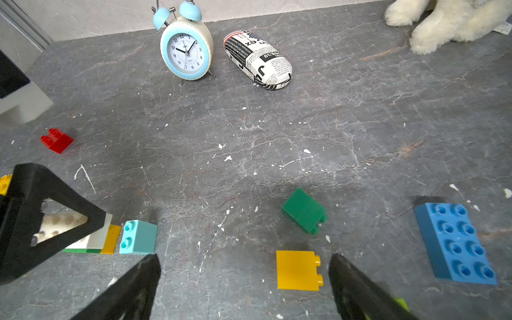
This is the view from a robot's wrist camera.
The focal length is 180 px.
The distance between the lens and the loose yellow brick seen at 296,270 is 7.0 inches.
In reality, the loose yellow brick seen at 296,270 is 1.5 inches wide.
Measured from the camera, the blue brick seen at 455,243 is 6.3 inches away.
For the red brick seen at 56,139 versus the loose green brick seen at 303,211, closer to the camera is the loose green brick.
